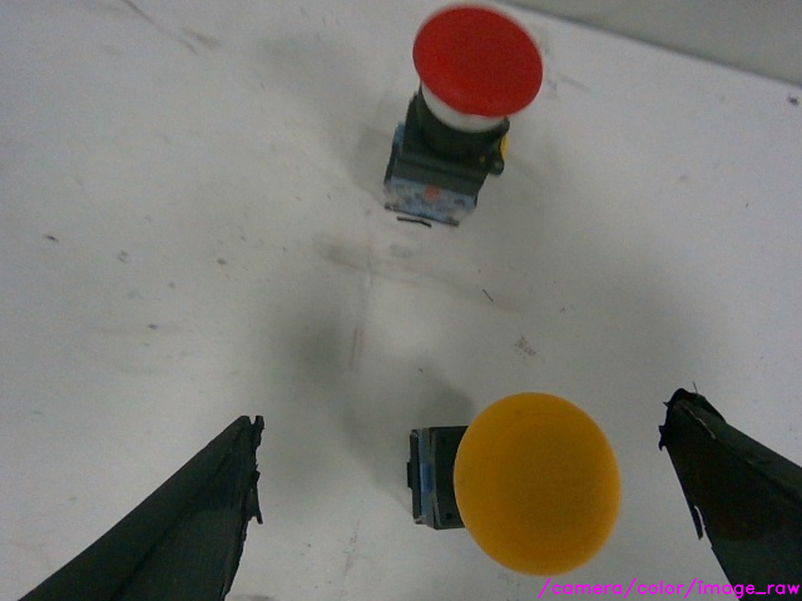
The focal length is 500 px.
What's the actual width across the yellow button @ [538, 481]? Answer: 37 mm
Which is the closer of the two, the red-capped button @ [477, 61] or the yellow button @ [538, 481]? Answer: the yellow button
